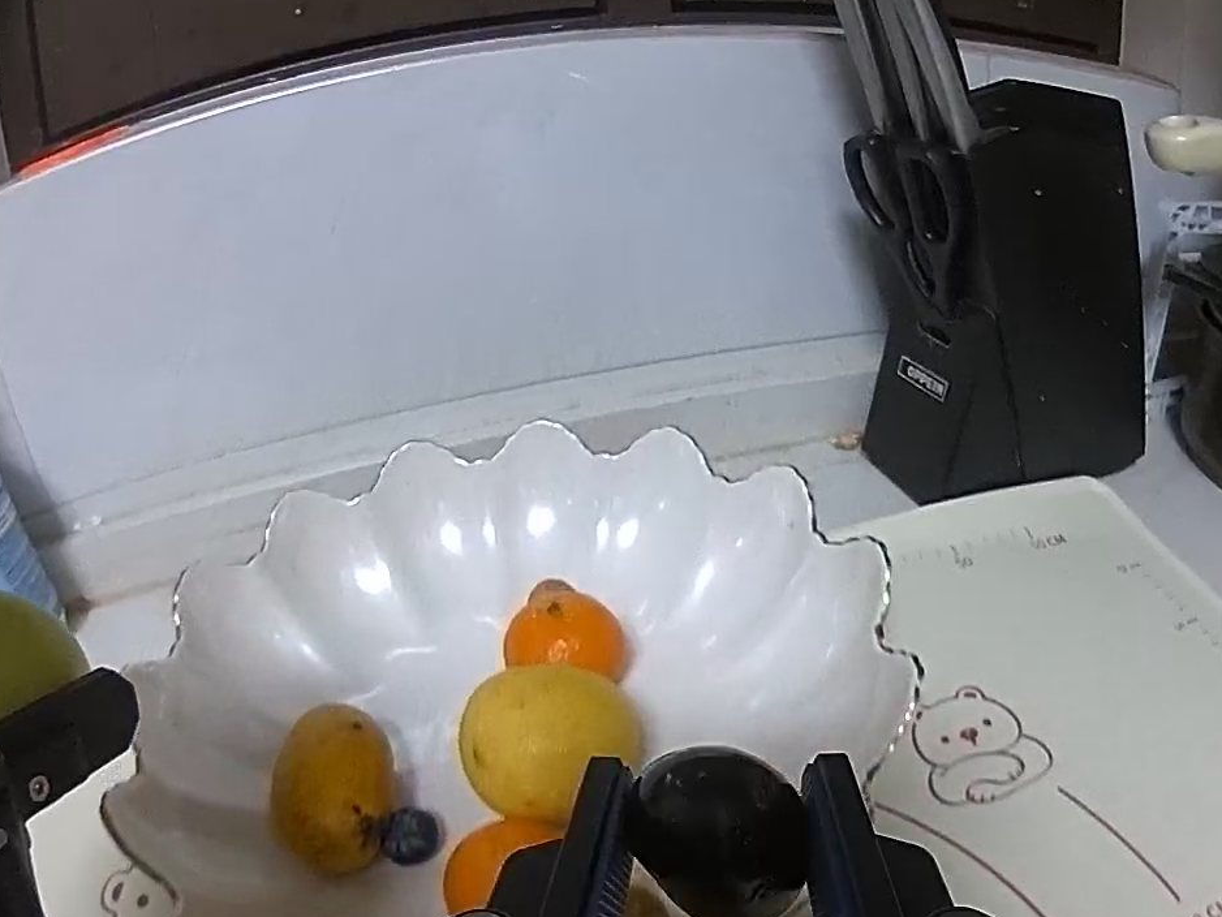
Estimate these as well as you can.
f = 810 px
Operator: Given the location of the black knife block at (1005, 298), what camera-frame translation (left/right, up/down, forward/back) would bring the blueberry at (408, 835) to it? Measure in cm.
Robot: right: 24.3 centimeters, then up: 22.0 centimeters, then forward: 10.7 centimeters
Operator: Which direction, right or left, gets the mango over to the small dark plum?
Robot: right
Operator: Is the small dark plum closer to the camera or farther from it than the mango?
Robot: closer
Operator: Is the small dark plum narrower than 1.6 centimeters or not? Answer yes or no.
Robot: no
